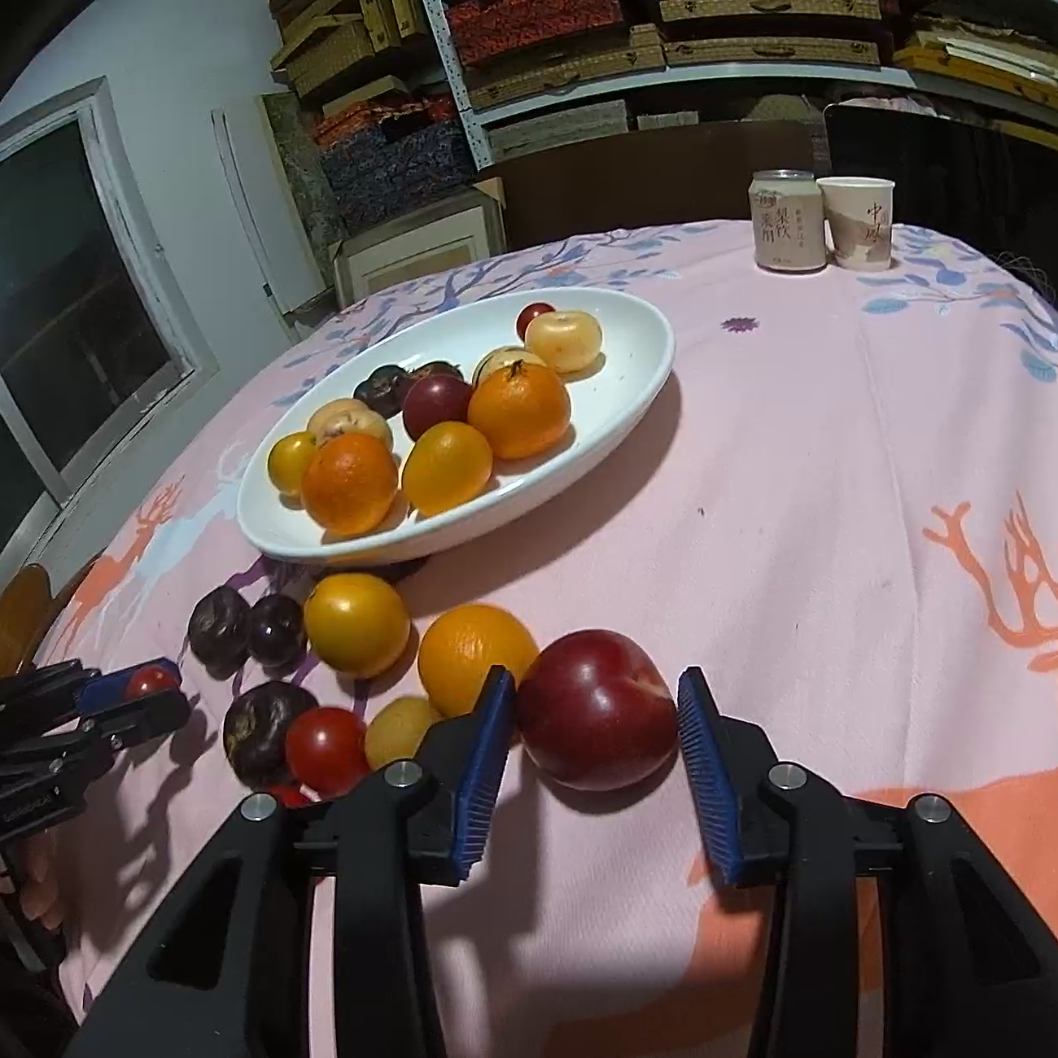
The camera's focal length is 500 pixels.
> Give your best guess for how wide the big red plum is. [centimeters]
Roughly 3.8 cm.
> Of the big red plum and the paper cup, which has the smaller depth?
The big red plum.
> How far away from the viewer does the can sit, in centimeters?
Roughly 32.4 cm.
